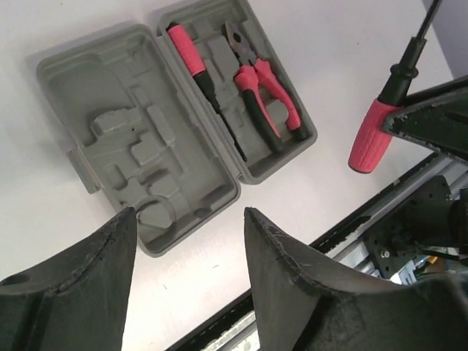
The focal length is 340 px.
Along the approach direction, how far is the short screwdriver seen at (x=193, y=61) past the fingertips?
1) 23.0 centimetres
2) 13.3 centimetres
1

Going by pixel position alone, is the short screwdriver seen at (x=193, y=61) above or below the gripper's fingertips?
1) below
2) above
2

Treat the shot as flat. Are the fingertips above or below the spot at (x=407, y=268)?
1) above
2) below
1

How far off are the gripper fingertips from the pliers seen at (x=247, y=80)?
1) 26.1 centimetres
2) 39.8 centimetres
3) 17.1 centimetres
1

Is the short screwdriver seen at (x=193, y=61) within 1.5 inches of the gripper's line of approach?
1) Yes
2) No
2

